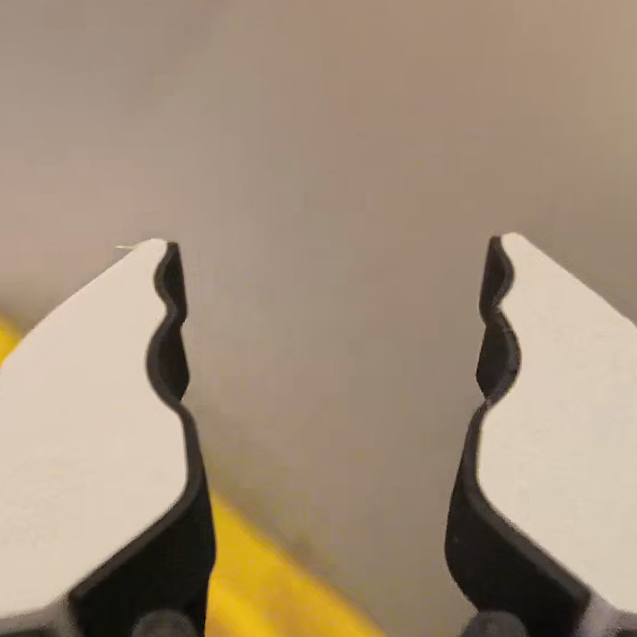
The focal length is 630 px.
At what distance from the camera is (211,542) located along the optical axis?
83 mm

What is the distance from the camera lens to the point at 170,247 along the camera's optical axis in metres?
0.121

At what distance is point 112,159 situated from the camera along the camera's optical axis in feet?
1.013

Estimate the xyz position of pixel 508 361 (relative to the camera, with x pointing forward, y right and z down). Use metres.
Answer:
(0.092, 0.028, 0.006)

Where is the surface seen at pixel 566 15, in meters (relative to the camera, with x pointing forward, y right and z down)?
(0.273, 0.112, -0.136)

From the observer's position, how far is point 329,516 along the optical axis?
259 mm

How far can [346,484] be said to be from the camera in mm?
260

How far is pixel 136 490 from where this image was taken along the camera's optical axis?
0.244 feet

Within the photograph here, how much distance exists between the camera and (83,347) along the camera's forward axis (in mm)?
96

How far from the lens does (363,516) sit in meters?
0.257

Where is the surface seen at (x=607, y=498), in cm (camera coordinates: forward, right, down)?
(7.2, 3.3, 2.0)

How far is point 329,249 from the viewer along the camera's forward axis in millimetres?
278
